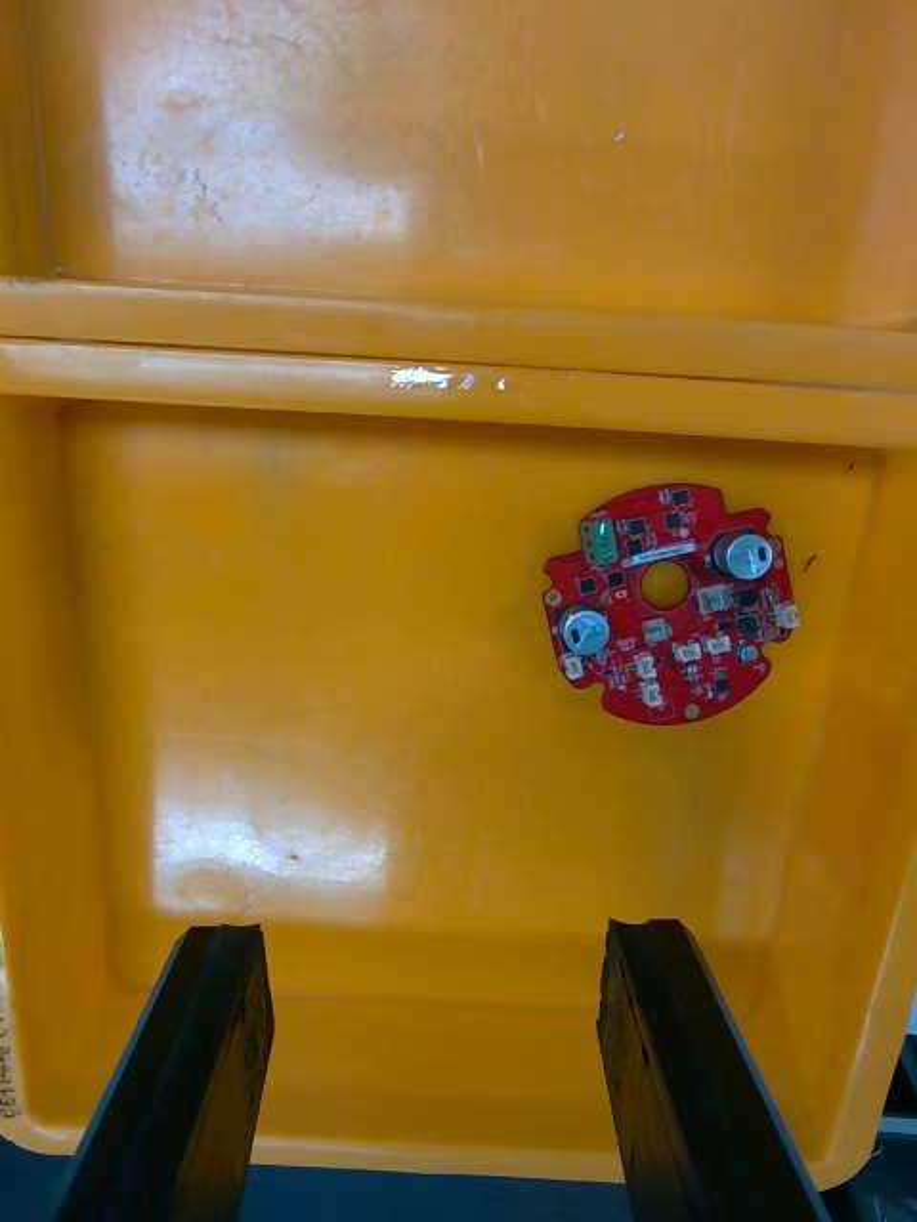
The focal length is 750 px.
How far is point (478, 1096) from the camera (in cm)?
30.8
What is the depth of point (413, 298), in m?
0.260
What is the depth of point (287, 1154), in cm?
29.1
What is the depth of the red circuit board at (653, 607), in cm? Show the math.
Physical size ≈ 9.2 cm
Endpoints: (551, 630), (790, 578)
Size in the image = √((790 - 551)² + (630 - 578)²) = 245 px
Depth = focal length × physical size / size in the image = 750 × 9.2 / 245 = 28.2 cm
